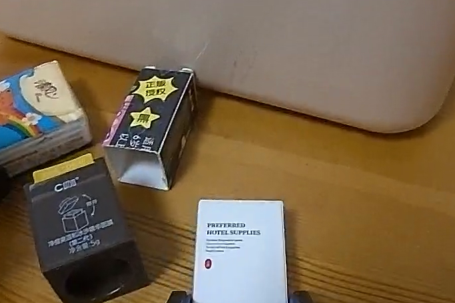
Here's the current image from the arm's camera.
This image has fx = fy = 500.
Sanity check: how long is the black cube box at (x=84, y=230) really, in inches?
1.9in

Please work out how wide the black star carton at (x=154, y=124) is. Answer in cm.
3.3cm

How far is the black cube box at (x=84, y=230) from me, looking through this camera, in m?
0.157m

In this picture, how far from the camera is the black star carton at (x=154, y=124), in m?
0.198m

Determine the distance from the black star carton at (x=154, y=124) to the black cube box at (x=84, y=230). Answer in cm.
5.9cm

